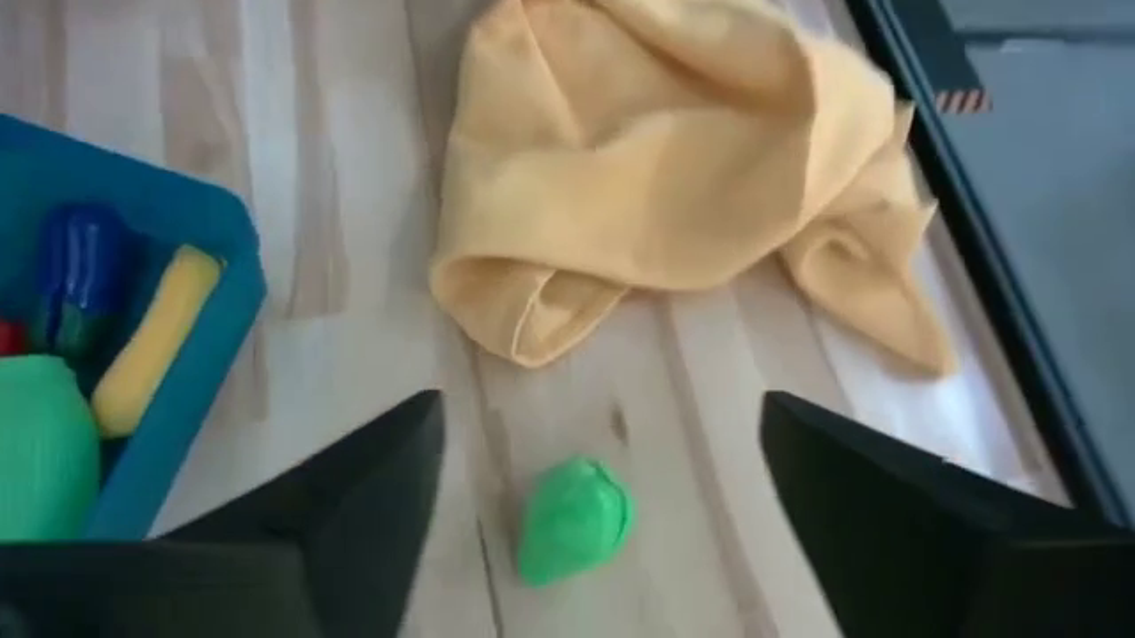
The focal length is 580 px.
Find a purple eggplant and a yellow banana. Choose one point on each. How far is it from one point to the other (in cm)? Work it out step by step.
Purple eggplant: at (78, 266), depth ≈ 24.8 cm
Yellow banana: at (158, 337), depth ≈ 25.0 cm
Gap across the image ≈ 4.6 cm
Depth gap = 25.0 - 24.8 = 0.2 cm
Distance = √(gap across the image² + depth gap²) = √(4.6² + 0.2²) = 4.6 cm
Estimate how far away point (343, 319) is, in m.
0.299
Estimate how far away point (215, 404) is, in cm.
27.3
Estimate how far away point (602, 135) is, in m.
0.341
